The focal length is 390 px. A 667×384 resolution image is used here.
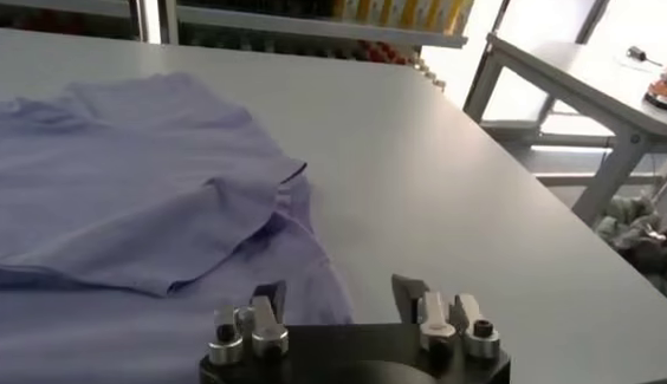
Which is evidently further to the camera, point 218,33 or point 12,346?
point 218,33

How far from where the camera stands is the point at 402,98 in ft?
1.842

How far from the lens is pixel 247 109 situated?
1.464 feet

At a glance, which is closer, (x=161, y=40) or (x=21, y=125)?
(x=21, y=125)

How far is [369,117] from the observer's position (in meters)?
0.490

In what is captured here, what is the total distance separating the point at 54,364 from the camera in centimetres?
18.3

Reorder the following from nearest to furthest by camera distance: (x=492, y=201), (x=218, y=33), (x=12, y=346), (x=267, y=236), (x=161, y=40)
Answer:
(x=12, y=346)
(x=267, y=236)
(x=492, y=201)
(x=161, y=40)
(x=218, y=33)

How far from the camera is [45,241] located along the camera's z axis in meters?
0.247

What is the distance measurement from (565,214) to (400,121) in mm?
217

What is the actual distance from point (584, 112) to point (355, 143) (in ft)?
2.120

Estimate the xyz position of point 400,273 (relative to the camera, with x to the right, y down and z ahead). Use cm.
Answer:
(4.9, 6.0, 28.3)

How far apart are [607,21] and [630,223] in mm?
1355

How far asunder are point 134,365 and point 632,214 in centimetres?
159.7

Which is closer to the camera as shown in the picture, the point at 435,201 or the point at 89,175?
the point at 89,175

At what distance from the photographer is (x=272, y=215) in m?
0.278

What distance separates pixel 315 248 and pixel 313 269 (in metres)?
0.017

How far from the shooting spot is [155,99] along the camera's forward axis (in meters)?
0.429

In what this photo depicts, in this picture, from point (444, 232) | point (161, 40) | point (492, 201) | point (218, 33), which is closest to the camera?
point (444, 232)

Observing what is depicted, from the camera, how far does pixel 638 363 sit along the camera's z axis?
25.1cm

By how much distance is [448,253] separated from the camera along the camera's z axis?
30.9cm

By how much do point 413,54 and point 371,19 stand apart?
37.2 centimetres

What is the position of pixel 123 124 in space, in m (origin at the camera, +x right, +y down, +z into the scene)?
(-0.207, -0.066, 0.380)

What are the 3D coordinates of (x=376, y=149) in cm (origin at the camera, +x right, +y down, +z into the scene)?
(4.7, -4.6, 42.7)
